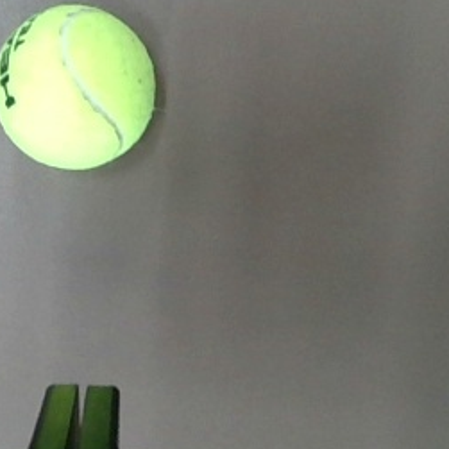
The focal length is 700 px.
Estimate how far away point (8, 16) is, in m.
0.31
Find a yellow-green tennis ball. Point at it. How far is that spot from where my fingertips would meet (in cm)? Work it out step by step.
Where the fingertips would meet: at (81, 425), depth ≈ 16.4 cm
Yellow-green tennis ball: at (74, 76), depth ≈ 25.9 cm
Ahead = object depth - fingertip depth = 25.9 - 16.4 = 9.5 cm
Right of the fingertips ≈ -0.9 cm
Down from the fingertips ≈ -9.5 cm
Distance = √(ahead² + right² + down²) = √(9.5² + (-0.9)² + (-9.5)²) = 13.5 cm
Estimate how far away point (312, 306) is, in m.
0.33
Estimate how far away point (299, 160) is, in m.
0.32
